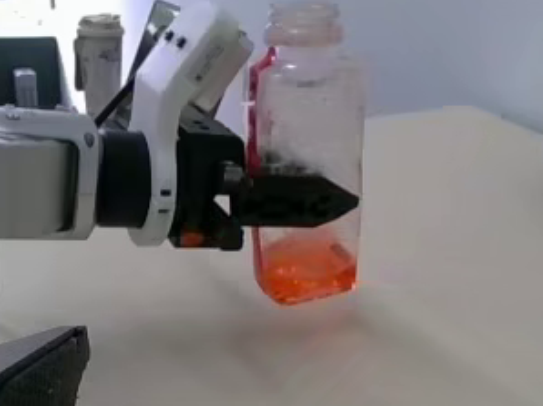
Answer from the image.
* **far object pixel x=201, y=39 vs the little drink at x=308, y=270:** the little drink at x=308, y=270
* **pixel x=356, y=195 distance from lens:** 40.3 cm
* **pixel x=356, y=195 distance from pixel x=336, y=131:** 4.1 cm
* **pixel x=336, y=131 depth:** 38.4 cm
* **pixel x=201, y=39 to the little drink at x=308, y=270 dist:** 14.4 cm
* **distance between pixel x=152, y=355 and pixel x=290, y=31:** 18.5 cm
